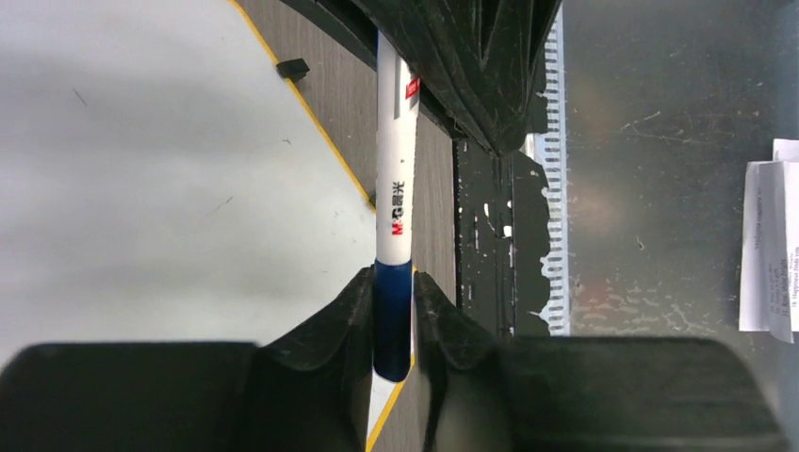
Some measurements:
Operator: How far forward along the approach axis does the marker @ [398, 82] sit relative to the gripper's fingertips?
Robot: 0.008 metres
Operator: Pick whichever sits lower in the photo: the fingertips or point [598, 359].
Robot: point [598, 359]
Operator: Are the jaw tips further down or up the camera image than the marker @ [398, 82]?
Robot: down
